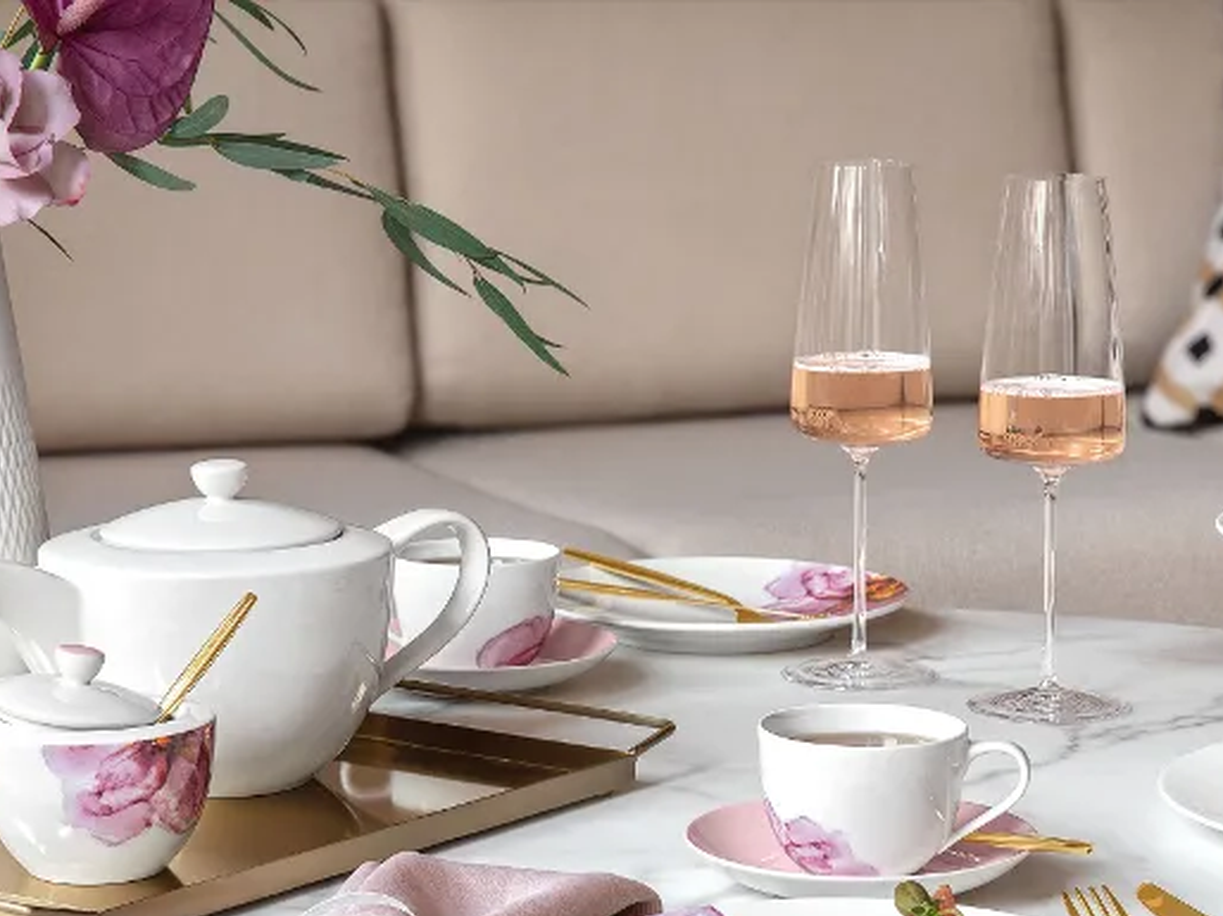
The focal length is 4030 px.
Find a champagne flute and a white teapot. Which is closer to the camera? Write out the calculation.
Champagne flute: at (1052, 384), depth ≈ 196.7 cm
White teapot: at (198, 584), depth ≈ 165.8 cm
Comparison: 165.8 < 196.7
Closer: white teapot
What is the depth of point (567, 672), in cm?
197.6
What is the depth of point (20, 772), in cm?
155.3
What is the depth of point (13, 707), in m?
1.56
